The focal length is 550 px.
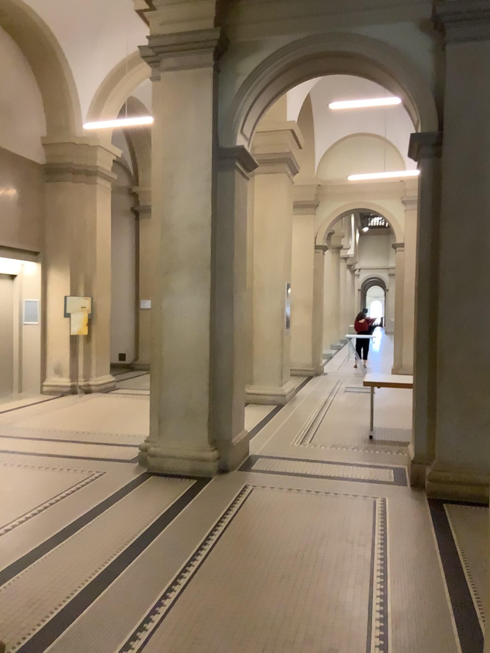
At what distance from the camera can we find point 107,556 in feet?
11.5

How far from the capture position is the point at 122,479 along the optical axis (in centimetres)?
495

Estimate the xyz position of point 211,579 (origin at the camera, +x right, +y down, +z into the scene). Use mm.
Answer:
(-190, 1539, 3230)

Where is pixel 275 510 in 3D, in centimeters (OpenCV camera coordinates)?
(25, 152, 433)

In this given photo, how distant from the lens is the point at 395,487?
15.9ft

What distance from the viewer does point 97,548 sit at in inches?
142

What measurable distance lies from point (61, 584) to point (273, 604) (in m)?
1.23

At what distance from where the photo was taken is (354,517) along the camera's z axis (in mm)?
4176

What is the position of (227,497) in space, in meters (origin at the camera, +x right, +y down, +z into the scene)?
(-0.14, 1.49, 4.57)

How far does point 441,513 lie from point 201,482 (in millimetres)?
2041

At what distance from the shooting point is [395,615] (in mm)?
2891

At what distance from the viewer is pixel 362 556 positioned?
3.55m

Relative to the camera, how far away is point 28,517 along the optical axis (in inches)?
160

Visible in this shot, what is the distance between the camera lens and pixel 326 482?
492 centimetres
